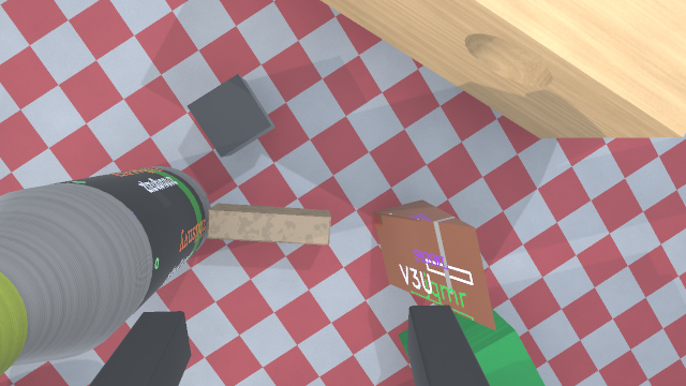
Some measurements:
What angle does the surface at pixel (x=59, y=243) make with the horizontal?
68 deg

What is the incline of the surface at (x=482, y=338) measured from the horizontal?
90 deg

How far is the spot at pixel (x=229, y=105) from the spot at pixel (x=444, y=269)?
12 cm

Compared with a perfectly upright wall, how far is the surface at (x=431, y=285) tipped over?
19 deg

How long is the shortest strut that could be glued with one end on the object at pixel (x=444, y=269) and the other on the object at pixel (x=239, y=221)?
2 cm

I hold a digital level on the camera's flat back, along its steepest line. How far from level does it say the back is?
8 deg

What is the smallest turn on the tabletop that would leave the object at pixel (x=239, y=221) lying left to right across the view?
4 deg

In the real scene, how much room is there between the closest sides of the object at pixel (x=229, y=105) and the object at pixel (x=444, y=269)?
7 cm

